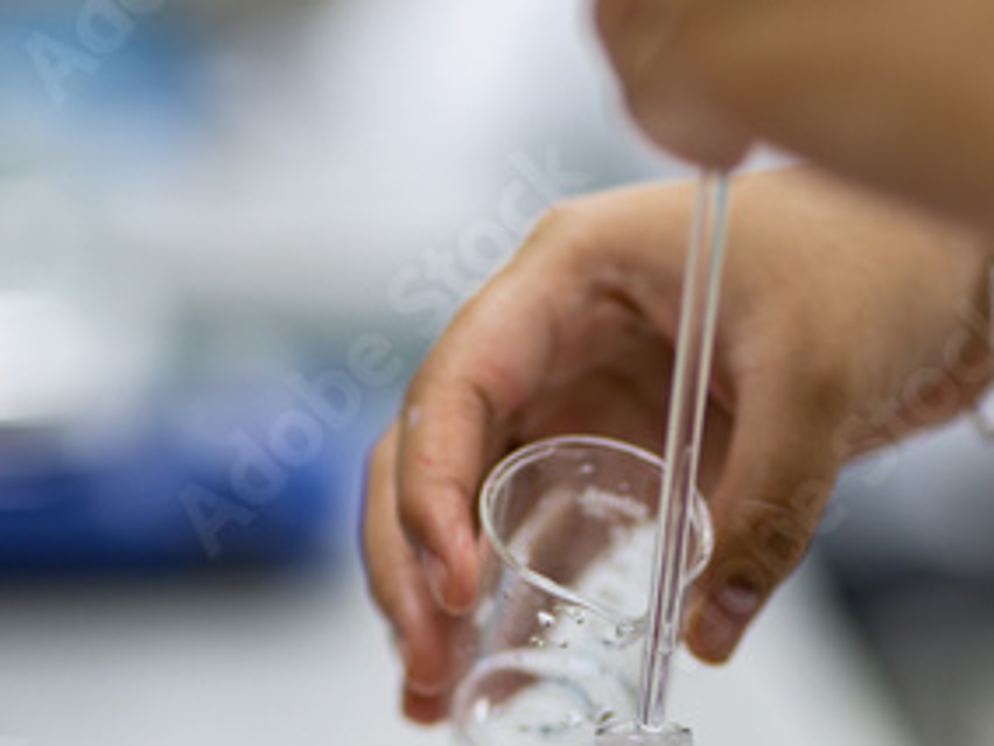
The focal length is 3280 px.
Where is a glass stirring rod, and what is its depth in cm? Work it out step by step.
Position in the image: (680, 439)
Edge pixels: (652, 726), (708, 173)
Size in the image = sqrt((708 - 652)^2 + (726 - 173)^2) = 556 px
Physical size: about 11.4 cm
Depth = focal length * physical size / size in the image = 3280 * 11.4 / 556 = 67.3 cm
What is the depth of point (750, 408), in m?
0.742
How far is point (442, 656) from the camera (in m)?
0.759
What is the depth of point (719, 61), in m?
0.580
